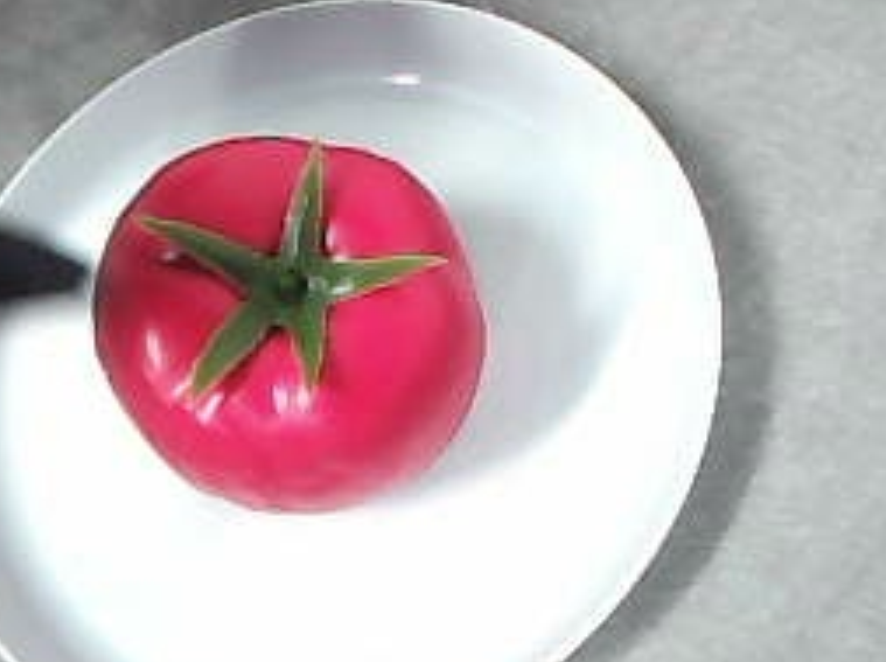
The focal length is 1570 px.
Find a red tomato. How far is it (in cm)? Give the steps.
Location: (285, 292)
Opposite edges: (96, 323), (481, 323)
Size in the image = 481 - 96 = 385 px
Actual size: about 7.9 cm
Depth = focal length * actual size / size in the image = 1570 * 7.9 / 385 = 32.2 cm
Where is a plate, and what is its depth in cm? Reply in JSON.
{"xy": [222, 635], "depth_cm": 35.1}
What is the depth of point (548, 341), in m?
0.351
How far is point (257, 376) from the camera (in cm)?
30.5
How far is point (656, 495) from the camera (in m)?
0.324
